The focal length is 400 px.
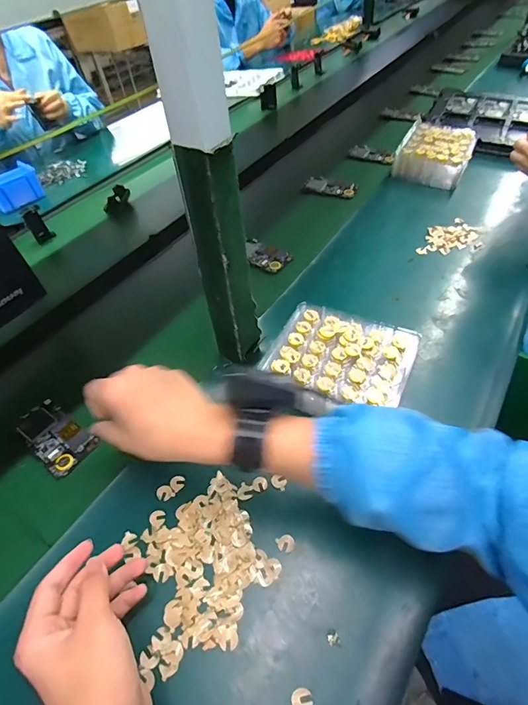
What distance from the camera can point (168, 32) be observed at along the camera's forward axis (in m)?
0.289

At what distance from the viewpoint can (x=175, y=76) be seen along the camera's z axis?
12.25 inches

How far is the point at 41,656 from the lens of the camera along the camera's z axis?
0.943 ft

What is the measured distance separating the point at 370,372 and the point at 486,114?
3.343 ft

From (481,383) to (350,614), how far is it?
353mm

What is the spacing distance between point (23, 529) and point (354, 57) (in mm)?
1974

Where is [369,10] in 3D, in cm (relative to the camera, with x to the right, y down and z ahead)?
(46.3, -150.0, 176.0)

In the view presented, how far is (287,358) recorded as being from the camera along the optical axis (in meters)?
0.515

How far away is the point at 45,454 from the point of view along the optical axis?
1.684 ft

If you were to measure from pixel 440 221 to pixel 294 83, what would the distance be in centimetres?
86.9

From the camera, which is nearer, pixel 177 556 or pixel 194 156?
pixel 194 156

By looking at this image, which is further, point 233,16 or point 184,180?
point 233,16

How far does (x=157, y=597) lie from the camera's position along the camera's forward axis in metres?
0.396

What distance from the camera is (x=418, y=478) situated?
0.325 metres

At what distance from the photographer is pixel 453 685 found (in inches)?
19.01

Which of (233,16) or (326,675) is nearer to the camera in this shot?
(326,675)

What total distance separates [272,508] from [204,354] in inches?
12.51

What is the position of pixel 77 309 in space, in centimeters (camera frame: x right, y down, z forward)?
(-38.7, -8.8, 83.1)

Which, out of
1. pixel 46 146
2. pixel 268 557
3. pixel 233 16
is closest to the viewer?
pixel 268 557

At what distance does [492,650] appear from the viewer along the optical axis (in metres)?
0.465

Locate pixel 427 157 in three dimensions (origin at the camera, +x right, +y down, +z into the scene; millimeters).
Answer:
(352, -421, 867)

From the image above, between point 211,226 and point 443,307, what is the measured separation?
0.435 m

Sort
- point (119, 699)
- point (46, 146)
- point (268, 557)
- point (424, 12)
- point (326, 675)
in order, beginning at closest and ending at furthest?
point (119, 699), point (326, 675), point (268, 557), point (46, 146), point (424, 12)
